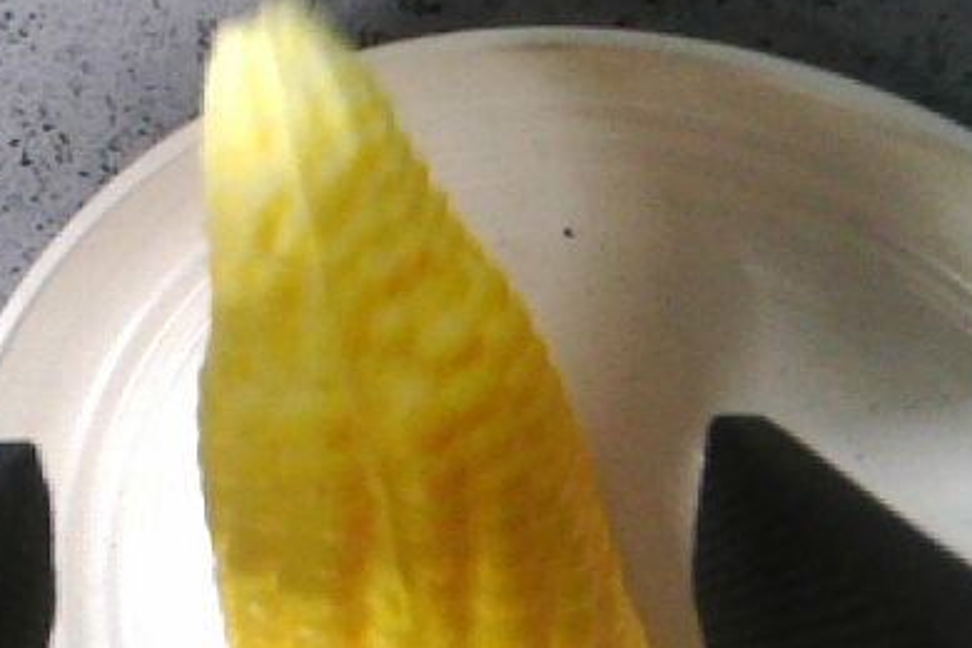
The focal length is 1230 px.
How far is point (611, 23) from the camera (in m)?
0.168
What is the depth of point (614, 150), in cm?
16.0
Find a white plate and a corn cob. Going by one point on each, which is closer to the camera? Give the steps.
White plate: at (801, 203), depth: about 15.3 cm
Corn cob: at (402, 527), depth: about 12.8 cm
Depths: 12.8 < 15.3
Answer: corn cob
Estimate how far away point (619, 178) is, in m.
0.162
